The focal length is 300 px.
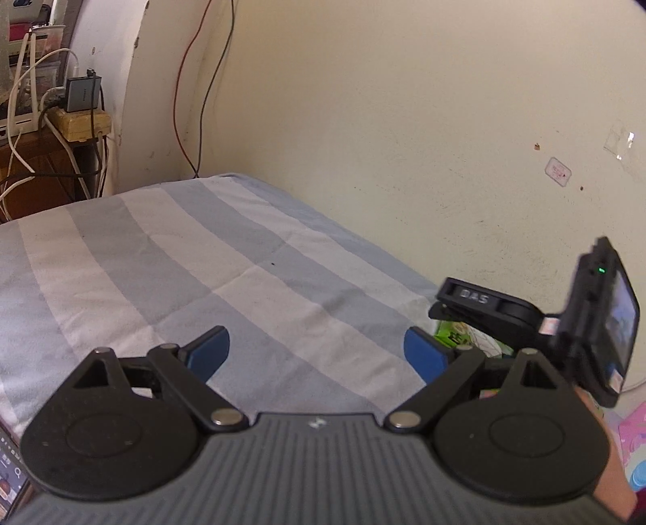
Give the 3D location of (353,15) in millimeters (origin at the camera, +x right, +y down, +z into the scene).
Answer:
(51, -322, 299)

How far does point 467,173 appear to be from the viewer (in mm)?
317

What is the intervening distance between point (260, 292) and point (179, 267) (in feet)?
0.244

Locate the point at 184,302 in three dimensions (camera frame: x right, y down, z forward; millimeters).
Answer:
(-99, 32, 214)

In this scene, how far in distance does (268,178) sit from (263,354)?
32.2 centimetres

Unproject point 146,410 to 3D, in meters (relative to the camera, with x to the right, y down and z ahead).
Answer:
(-0.041, 0.036, 0.058)

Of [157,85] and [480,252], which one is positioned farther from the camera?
[157,85]

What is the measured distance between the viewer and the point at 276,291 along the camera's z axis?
261mm

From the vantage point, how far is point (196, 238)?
0.924ft

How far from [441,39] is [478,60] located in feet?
0.167

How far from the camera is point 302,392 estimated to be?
0.186 m

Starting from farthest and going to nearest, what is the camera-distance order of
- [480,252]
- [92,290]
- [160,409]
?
[480,252], [92,290], [160,409]

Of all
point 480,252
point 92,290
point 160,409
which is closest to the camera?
point 160,409

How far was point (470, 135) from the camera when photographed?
299mm

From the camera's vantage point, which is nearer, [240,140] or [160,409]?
[160,409]

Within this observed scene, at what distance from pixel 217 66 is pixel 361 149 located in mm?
292

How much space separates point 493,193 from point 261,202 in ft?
0.975

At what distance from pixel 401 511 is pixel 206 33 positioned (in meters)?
0.587

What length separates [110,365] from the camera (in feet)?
0.248

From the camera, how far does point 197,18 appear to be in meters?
0.353

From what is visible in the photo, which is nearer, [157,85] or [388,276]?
[388,276]

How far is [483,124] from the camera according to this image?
28.5 centimetres

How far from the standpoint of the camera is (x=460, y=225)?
0.343 meters
